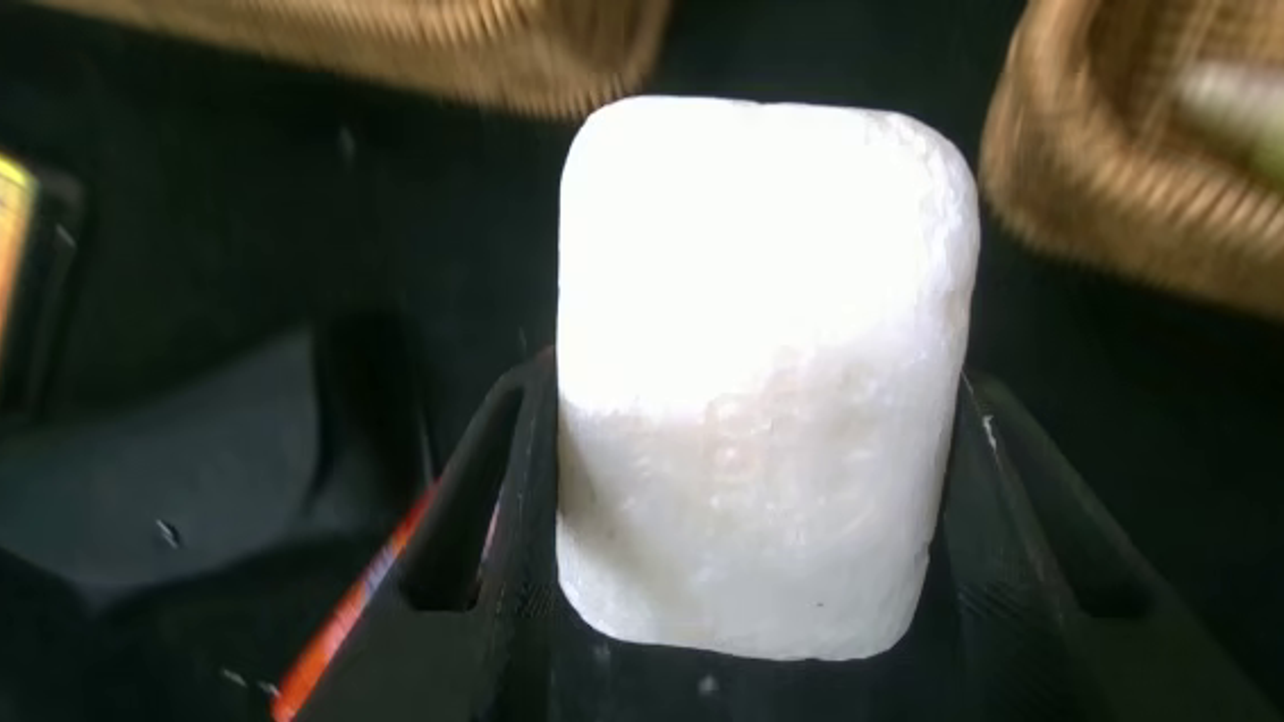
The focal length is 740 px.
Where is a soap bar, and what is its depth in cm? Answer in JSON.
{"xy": [770, 223], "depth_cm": 10.8}
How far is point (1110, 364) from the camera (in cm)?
18.9
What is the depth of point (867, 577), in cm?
12.1
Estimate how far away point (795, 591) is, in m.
0.123
